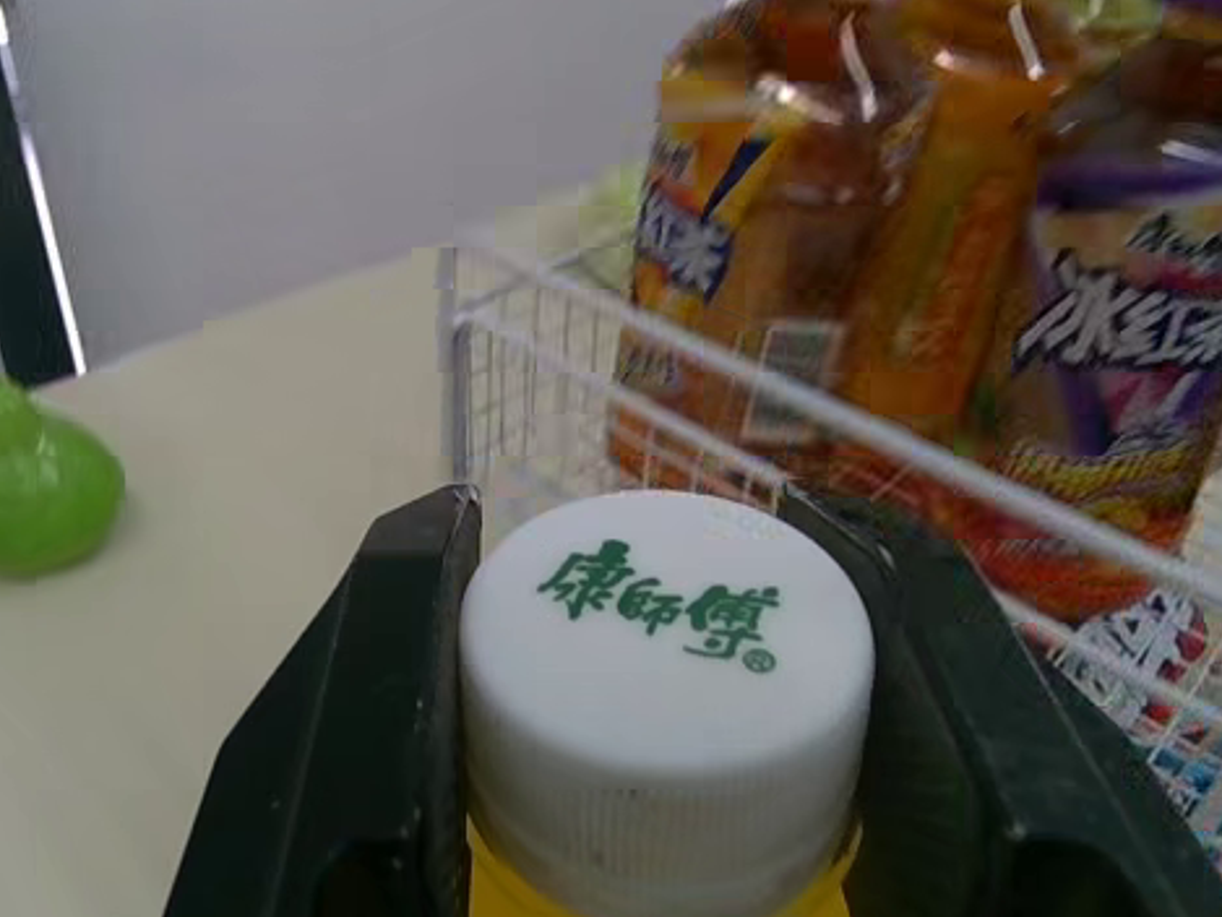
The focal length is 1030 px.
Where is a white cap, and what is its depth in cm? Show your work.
Location: (668, 649)
Endpoints: (465, 715), (866, 715)
Apparent size = 866 - 465 = 401 px
Physical size ≈ 2.8 cm
Distance = focal length · physical size / apparent size = 1030 · 2.8 / 401 = 7.2 cm
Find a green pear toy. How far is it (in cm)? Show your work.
Location: (29, 485)
Endpoints: (26, 576), (36, 407)
Apparent size = √((36 - 26)² + (576 - 407)²) = 169 px
Physical size ≈ 7.3 cm
Distance = focal length · physical size / apparent size = 1030 · 7.3 / 169 = 44.5 cm
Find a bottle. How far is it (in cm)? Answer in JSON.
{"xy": [1194, 165], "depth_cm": 19.5}
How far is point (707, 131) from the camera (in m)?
0.21
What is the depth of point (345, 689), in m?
0.07
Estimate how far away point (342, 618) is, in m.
0.08
